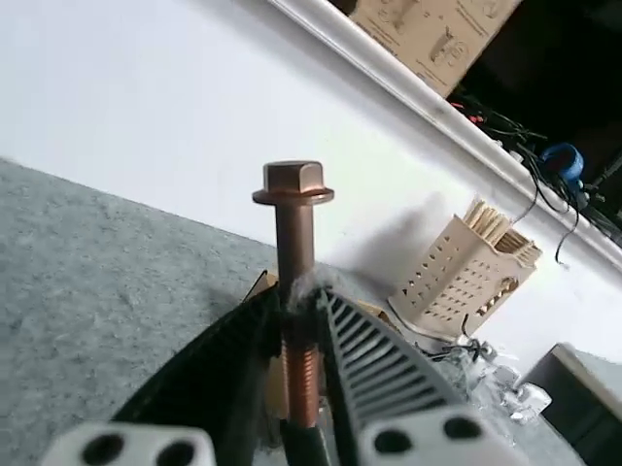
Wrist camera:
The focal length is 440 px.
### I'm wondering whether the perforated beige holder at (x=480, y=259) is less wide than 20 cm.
Yes.

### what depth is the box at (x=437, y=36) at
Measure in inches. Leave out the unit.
21.5

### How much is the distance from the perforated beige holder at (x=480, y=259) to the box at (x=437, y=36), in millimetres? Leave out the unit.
287

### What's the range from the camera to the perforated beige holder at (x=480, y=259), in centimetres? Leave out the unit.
56.8

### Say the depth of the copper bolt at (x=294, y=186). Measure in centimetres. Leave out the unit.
11.6

